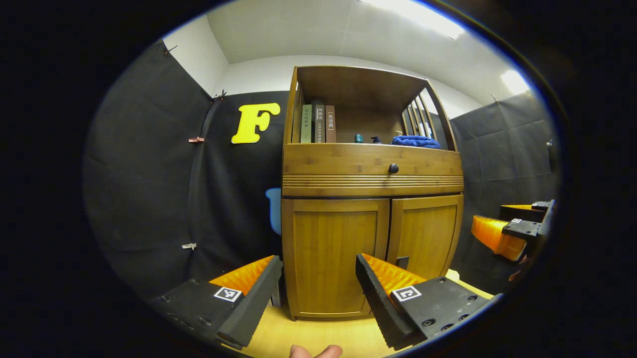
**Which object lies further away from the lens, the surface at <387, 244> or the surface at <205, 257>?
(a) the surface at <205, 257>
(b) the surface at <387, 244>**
a

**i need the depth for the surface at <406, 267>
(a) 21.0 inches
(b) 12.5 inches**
b

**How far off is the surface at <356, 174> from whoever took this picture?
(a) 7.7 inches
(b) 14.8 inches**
b

